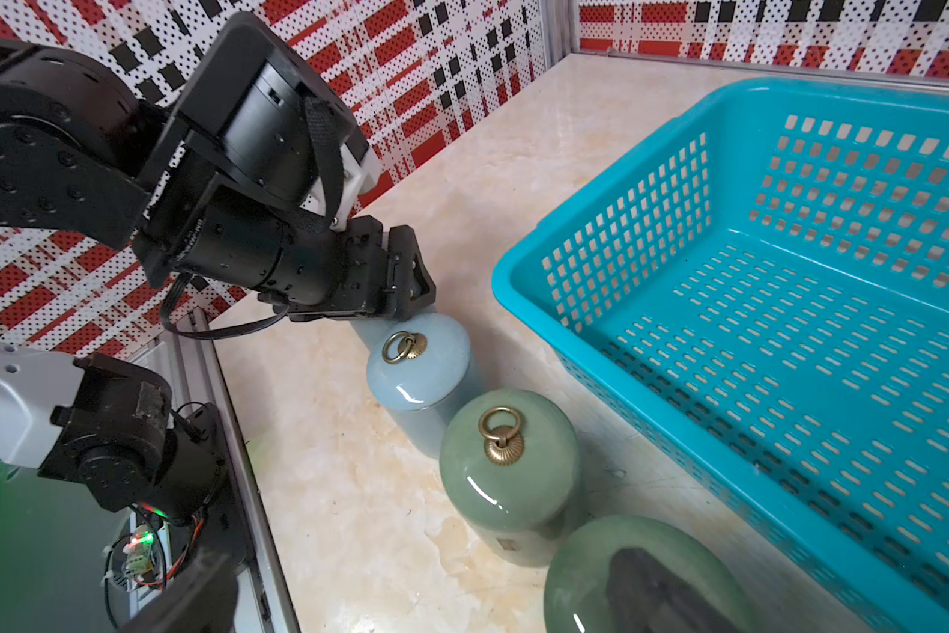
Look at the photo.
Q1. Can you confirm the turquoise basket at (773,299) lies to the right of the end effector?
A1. yes

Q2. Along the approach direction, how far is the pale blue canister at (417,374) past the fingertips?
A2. Something like 18.5 cm.

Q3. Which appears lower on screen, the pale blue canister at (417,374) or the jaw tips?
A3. In the image, the jaw tips appear lower than the pale blue canister at (417,374).

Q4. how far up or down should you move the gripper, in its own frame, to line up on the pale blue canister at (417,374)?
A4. Move 5.0 cm down.

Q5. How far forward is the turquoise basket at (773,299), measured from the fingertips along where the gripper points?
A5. About 24.3 cm.

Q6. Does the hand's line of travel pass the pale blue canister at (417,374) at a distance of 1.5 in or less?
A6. no

